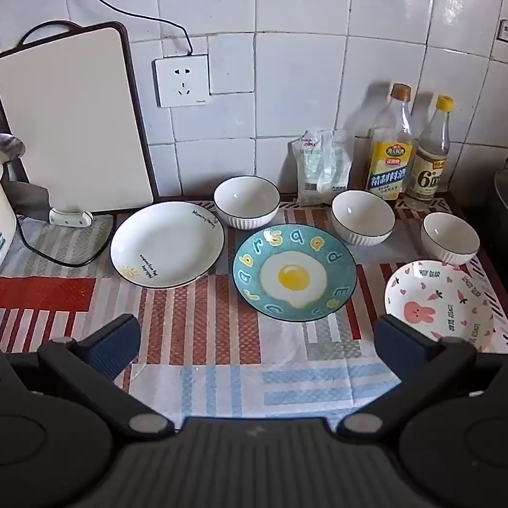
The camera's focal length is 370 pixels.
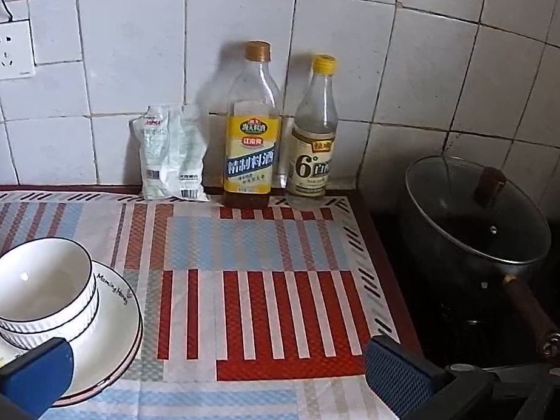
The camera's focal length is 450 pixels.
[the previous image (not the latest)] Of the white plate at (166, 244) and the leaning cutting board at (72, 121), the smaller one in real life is the white plate.
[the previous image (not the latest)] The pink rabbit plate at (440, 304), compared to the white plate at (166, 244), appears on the right side in the image.
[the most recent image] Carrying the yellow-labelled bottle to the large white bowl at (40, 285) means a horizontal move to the left in the frame.
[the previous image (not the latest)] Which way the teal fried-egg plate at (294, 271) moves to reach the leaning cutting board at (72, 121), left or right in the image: left.
